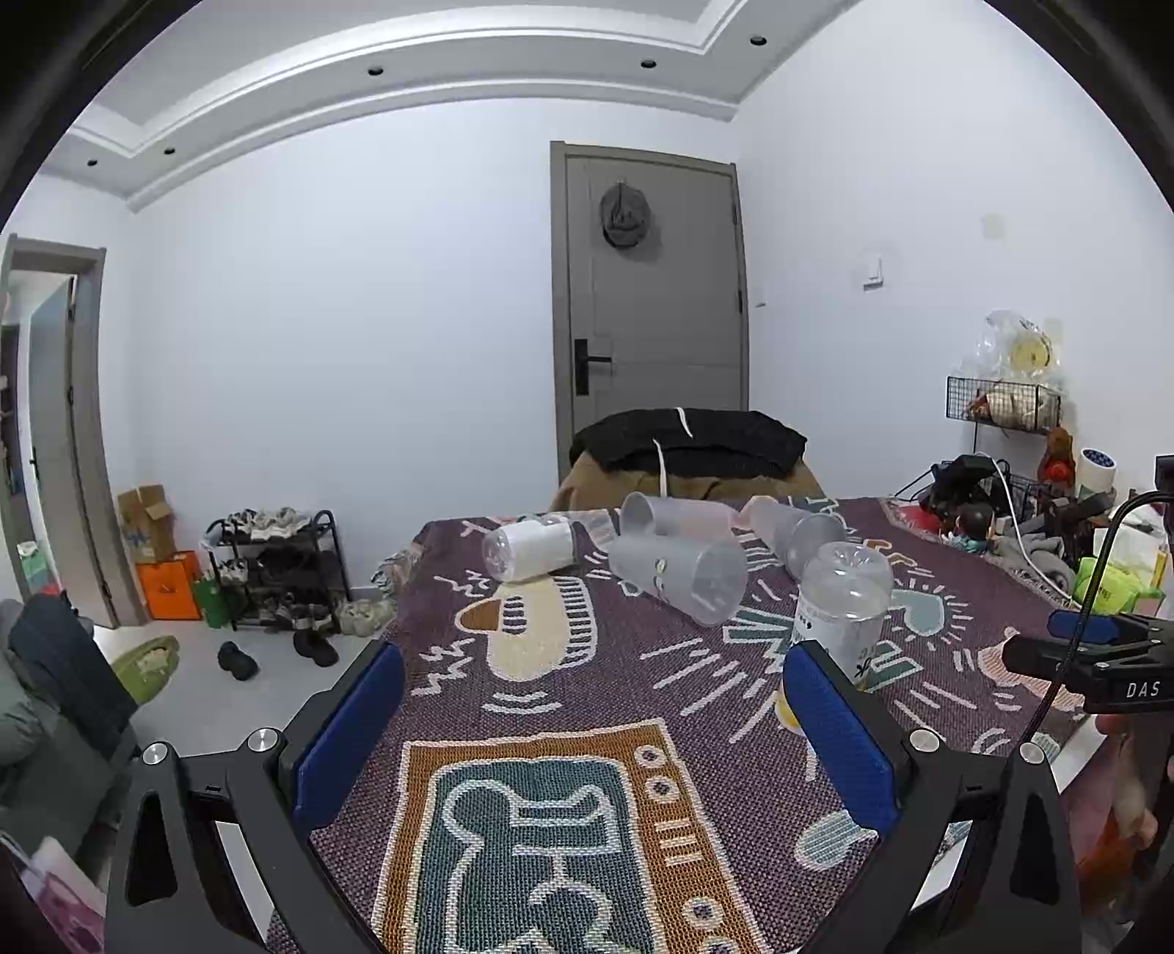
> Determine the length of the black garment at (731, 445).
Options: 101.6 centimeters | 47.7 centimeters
47.7 centimeters
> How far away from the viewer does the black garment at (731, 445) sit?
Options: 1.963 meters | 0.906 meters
0.906 meters
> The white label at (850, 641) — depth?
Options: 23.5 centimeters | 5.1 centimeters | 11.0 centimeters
23.5 centimeters
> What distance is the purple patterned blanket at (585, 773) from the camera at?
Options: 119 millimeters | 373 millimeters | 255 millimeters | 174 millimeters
255 millimeters
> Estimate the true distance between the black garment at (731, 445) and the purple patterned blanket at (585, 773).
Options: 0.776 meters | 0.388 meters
0.776 meters
